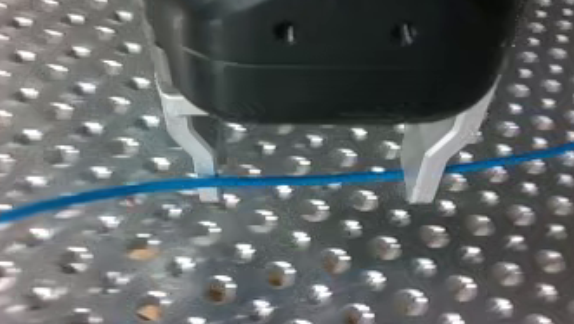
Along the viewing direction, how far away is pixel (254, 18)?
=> Seen from the camera, pixel (254, 18) lies at a depth of 0.07 m.
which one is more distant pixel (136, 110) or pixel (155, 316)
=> Out of pixel (136, 110) and pixel (155, 316), the one further from the camera is pixel (136, 110).
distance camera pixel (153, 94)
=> Pixel (153, 94) appears at a camera distance of 0.20 m.
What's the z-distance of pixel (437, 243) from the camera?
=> The range from the camera to pixel (437, 243) is 0.19 m.
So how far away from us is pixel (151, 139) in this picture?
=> Pixel (151, 139) lies at roughly 0.19 m from the camera.
